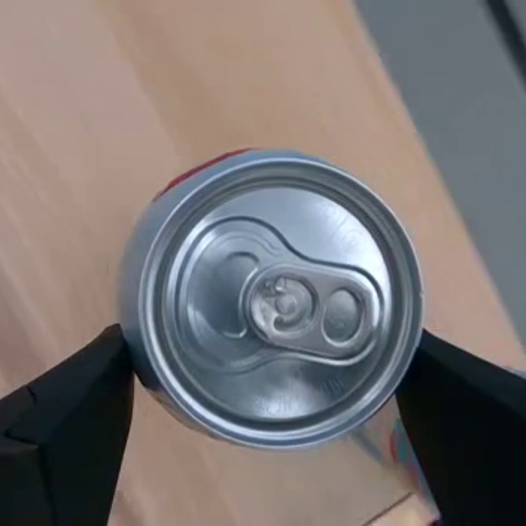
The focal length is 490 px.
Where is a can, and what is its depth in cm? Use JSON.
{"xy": [273, 285], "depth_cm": 8.9}
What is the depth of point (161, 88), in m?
0.214
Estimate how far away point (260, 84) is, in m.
0.221
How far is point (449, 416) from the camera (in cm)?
8.2
